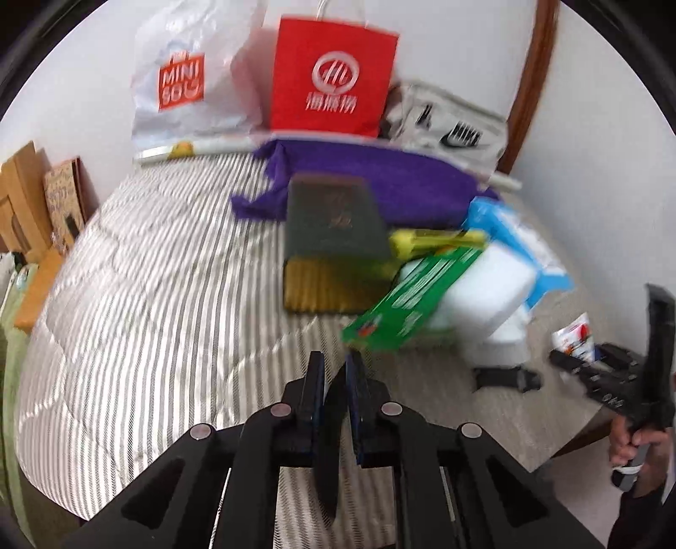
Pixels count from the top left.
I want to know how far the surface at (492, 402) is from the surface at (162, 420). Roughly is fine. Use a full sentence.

Between the surface at (492, 402) and the surface at (162, 420), the distance is 25 centimetres.

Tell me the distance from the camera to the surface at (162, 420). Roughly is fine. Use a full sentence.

From the viewpoint of this photo, the surface at (162, 420) is 13 centimetres away.

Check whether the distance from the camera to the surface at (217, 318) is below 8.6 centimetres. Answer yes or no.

no

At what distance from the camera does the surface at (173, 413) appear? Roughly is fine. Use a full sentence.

In this image, the depth of the surface at (173, 413) is roughly 13 centimetres.

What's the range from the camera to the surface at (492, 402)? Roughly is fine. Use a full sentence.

The depth of the surface at (492, 402) is 17 centimetres.

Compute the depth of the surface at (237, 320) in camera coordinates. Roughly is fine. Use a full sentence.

The surface at (237, 320) has a depth from the camera of 19 centimetres.

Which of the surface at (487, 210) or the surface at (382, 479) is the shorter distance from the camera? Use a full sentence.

Of the surface at (487, 210) and the surface at (382, 479), the shallower in depth is the surface at (382, 479).

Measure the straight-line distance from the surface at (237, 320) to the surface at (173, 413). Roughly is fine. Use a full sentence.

From the surface at (237, 320) to the surface at (173, 413) it is 9 centimetres.

